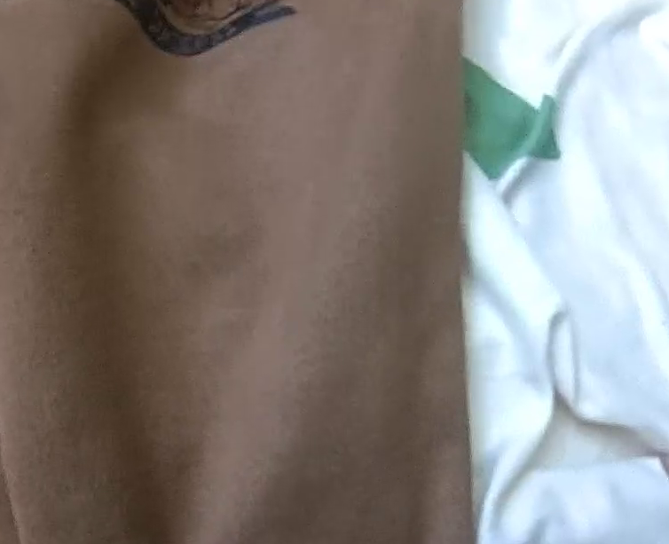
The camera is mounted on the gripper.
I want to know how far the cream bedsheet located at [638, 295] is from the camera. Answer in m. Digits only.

0.202

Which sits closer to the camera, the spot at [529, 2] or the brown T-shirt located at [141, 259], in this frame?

brown T-shirt located at [141, 259]

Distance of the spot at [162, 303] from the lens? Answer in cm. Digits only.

15.9

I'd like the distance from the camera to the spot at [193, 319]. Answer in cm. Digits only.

16.1

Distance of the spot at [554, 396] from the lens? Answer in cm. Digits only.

18.2

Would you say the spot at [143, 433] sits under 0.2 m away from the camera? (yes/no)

yes

